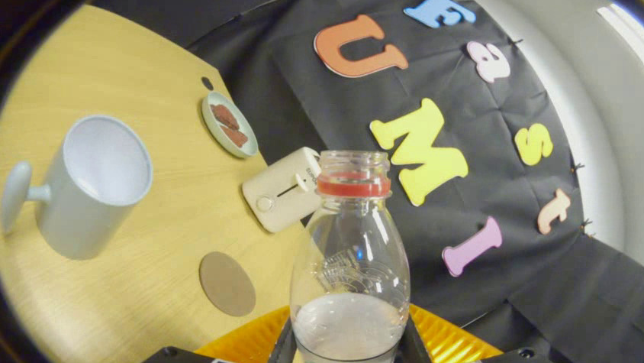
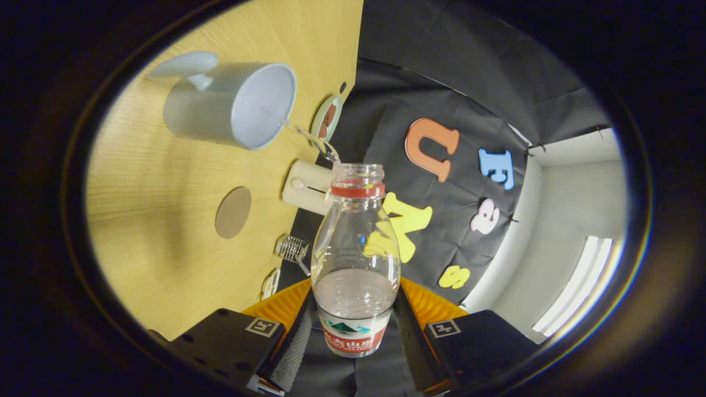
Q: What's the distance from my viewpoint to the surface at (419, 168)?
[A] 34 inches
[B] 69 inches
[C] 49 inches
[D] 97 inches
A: A
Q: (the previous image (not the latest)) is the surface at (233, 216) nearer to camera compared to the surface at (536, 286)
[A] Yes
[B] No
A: A
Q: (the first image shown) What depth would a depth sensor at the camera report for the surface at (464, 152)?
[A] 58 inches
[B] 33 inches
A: B
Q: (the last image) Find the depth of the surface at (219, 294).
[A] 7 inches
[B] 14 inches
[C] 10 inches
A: C
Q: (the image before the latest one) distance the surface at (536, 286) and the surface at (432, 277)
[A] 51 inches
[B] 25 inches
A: B
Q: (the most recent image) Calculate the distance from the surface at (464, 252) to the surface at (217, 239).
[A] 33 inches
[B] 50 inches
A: B
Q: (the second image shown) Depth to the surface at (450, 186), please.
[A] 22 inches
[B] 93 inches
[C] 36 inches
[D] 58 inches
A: C
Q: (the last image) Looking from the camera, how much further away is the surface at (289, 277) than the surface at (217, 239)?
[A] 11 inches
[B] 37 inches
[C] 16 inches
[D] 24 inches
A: D
